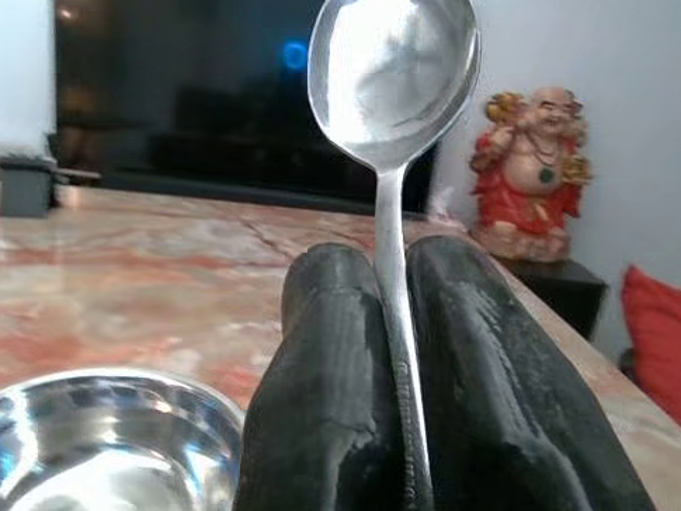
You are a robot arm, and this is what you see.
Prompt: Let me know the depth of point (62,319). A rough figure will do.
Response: 0.47 m.

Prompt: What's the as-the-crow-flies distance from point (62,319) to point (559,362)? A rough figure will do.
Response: 0.48 m.

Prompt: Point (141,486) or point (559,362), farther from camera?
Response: Point (141,486).

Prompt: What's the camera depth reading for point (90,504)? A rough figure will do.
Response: 0.25 m.

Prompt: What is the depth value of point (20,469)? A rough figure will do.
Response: 0.25 m.

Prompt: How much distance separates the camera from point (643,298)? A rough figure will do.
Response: 0.99 m.

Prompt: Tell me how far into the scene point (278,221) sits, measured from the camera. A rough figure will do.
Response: 0.89 m.

